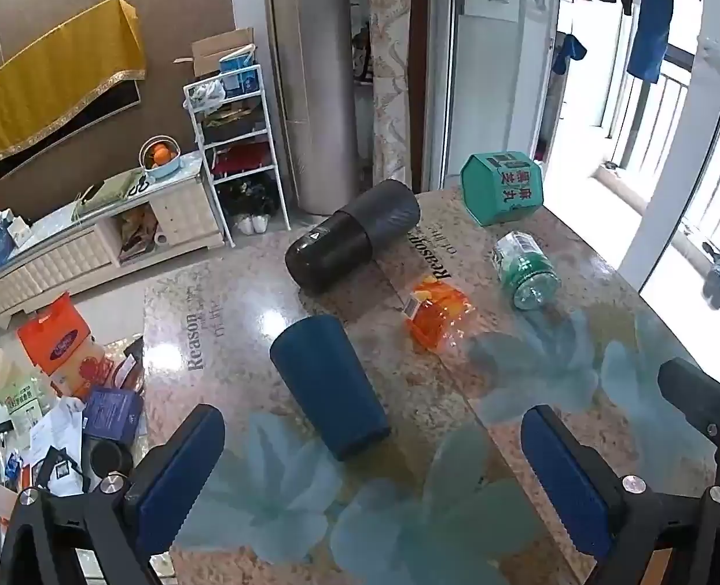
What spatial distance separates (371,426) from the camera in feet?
0.860

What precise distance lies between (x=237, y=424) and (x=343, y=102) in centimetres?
147.6

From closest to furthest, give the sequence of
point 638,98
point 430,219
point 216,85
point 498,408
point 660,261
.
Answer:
1. point 498,408
2. point 430,219
3. point 660,261
4. point 216,85
5. point 638,98

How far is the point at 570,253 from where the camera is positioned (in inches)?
18.13

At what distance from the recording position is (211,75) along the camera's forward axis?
1.218 m

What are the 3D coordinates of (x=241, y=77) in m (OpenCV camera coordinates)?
(-0.489, -0.871, 1.197)

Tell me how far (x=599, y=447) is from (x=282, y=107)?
1.628 m

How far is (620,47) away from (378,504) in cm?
272.0

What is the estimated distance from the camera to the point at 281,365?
0.994ft

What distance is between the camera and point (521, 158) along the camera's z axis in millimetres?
458

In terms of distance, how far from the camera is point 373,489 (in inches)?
10.77

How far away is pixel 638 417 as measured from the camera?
0.282m

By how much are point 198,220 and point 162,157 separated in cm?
35.7

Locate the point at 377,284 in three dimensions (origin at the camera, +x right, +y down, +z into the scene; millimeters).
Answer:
(22, -10, 437)

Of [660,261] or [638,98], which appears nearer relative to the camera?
[660,261]

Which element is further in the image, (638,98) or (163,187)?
(638,98)

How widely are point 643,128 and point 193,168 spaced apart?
281.8 centimetres

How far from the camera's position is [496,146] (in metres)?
1.658

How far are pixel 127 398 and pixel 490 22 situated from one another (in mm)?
1847

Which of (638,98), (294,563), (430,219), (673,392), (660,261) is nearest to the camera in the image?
(673,392)

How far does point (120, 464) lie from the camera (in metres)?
0.515

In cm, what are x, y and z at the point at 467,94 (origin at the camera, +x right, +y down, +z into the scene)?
(48.6, -92.8, 141.8)
